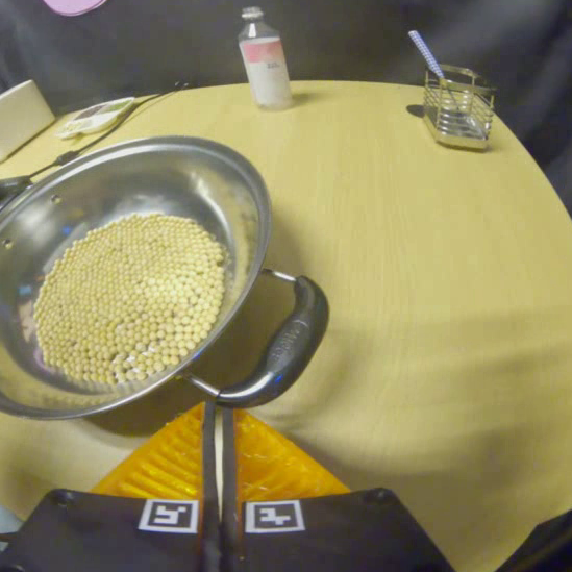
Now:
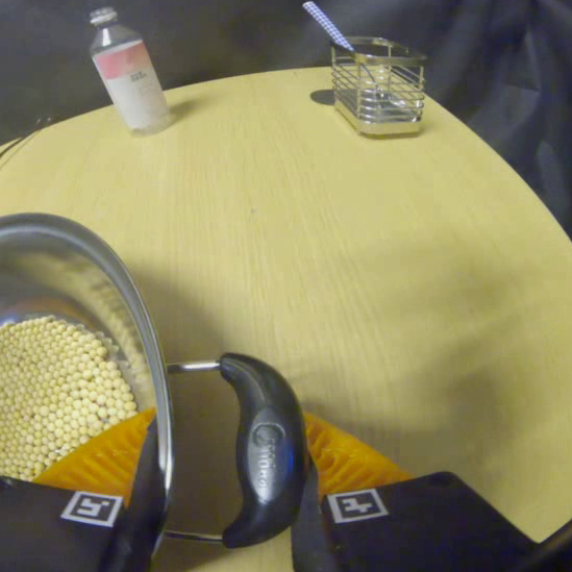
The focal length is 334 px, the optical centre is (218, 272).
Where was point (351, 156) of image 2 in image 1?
[422, 155]
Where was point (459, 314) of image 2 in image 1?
[468, 269]
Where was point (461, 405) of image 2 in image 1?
[453, 329]
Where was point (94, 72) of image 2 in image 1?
[237, 55]
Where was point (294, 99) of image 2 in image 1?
[393, 107]
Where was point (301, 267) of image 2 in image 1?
[363, 214]
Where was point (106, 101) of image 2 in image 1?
[242, 79]
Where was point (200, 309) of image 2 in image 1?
[286, 225]
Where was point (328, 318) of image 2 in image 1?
[372, 246]
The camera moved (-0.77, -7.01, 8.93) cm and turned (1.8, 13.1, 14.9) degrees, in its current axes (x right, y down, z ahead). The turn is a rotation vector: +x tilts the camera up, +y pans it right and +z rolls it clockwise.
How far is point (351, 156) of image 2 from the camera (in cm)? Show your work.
Same point in image 1: (422, 155)
Lens distortion: too large to triangulate
Depth ≈ 27.7 cm
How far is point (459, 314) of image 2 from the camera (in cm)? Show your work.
Same point in image 1: (468, 269)
Lens distortion: too large to triangulate
Depth ≈ 16.8 cm
